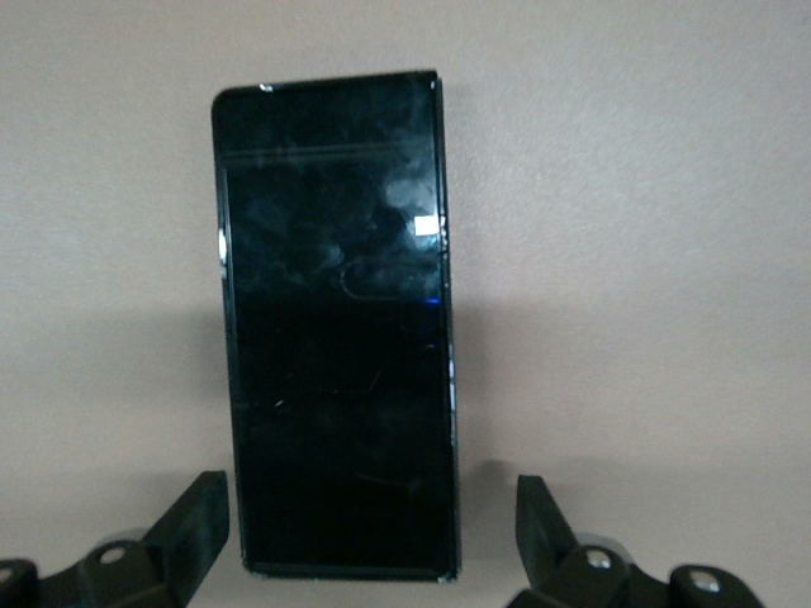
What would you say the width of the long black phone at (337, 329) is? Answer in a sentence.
Width-wise, the long black phone at (337, 329) comes in at 63 mm.
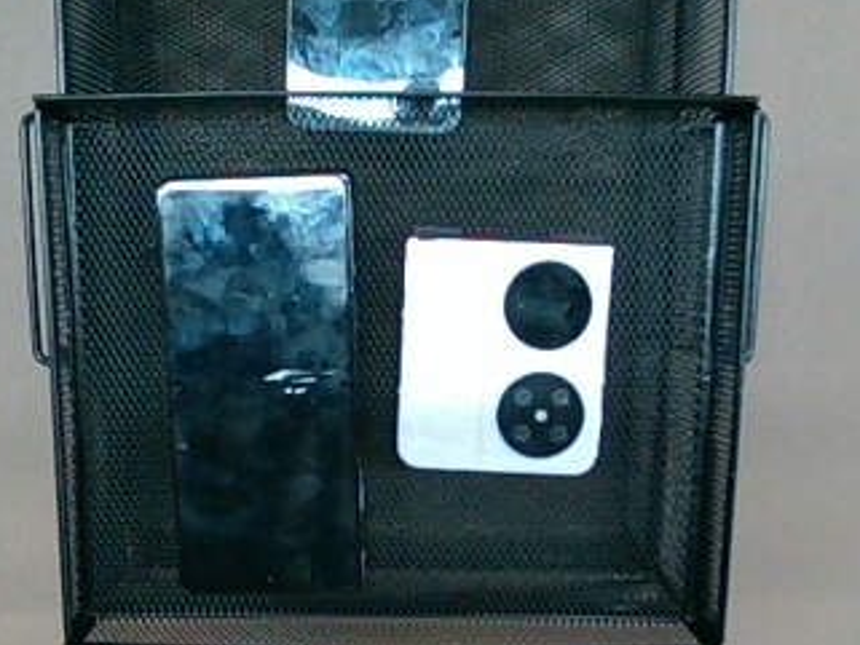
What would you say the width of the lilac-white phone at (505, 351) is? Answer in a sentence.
Width-wise, the lilac-white phone at (505, 351) comes in at 75 mm.
